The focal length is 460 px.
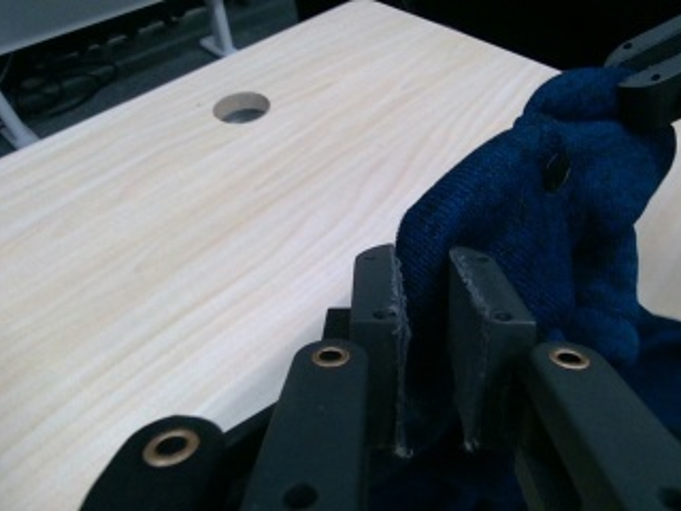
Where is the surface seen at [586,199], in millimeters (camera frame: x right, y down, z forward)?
(82, -19, 147)

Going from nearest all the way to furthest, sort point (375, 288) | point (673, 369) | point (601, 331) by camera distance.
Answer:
point (375, 288), point (601, 331), point (673, 369)

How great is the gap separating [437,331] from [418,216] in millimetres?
25

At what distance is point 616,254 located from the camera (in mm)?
154

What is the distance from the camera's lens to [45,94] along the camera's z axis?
1755mm

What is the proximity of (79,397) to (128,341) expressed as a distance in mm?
36

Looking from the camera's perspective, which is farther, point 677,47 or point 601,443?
point 677,47

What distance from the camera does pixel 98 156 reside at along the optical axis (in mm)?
381

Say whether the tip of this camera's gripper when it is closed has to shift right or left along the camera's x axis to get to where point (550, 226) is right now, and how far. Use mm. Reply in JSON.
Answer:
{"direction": "right", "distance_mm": 37}

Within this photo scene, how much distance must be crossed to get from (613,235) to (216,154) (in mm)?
305

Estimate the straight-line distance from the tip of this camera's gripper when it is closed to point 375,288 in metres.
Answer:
0.027

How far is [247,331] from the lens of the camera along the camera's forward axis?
0.889 ft

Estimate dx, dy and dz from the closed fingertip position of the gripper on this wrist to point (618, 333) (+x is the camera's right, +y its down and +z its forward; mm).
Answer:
(74, 20, 37)

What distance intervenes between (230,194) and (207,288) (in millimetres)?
84

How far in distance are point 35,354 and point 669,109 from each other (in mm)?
326

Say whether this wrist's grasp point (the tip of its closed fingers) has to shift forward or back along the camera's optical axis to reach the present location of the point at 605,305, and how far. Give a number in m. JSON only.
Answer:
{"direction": "forward", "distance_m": 0.043}

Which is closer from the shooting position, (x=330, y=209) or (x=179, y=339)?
(x=179, y=339)

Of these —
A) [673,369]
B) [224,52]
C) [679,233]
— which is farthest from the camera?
[224,52]

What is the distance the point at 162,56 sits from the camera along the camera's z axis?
191.1 centimetres

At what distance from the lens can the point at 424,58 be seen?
46.3 centimetres

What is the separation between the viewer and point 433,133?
0.384 meters

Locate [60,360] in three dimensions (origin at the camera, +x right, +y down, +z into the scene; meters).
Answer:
(-0.154, 0.058, 0.266)

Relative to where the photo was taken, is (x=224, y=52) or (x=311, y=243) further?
(x=224, y=52)

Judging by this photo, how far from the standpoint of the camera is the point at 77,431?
240 millimetres

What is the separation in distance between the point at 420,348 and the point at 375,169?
10.82 inches

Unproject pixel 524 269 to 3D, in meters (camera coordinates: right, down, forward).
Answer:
(0.045, 0.003, 0.109)

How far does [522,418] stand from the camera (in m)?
0.066
